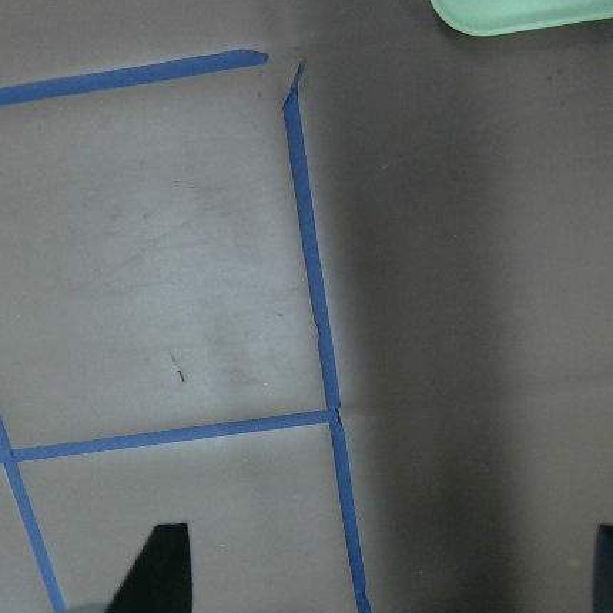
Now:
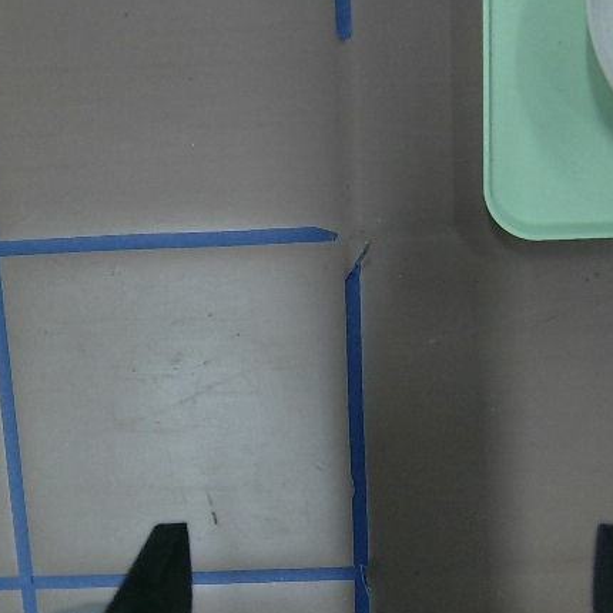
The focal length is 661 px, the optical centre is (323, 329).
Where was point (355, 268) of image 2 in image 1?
[292, 92]
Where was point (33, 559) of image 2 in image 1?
[8, 433]
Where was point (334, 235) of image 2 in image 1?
[264, 57]
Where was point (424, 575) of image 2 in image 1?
[399, 411]
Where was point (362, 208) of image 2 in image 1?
[292, 21]
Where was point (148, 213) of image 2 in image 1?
[57, 53]
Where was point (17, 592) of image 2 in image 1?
[0, 466]
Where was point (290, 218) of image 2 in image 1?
[212, 42]
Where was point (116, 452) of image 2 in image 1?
[70, 319]
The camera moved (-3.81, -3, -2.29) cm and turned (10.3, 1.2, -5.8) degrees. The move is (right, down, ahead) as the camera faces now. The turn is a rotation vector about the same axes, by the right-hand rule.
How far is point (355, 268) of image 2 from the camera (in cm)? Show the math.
Same point in image 1: (292, 92)
Lens distortion: small
Corrected for the turn = (292, 92) rotated by (-10.3, -1.2, 5.8) degrees = (297, 216)
Parallax in x = 297 - 355 = -58 px
Pixels from centre = 297 - 323 = -26 px
Depth = (focal length * move right - pixels from centre * move ahead) / parallax = (661 * (-3.81) - (-26) * (-2.29)) / (-58) = (-2518.41 - 59.54) / (-58) = -2577.95 / (-58) = 44.4 cm
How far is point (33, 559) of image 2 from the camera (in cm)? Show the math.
Same point in image 1: (8, 433)
Lens distortion: small
Corrected for the turn = (8, 433) rotated by (-10.3, -1.2, 5.8) degrees = (-38, 526)
Parallax in x = -38 - 33 = -71 px
Pixels from centre = -38 - 323 = -361 px
Depth = (focal length * move right - pixels from centre * move ahead) / parallax = (661 * (-3.81) - (-361) * (-2.29)) / (-71) = (-2518.41 - 826.69) / (-71) = -3345.1 / (-71) = 47.1 cm
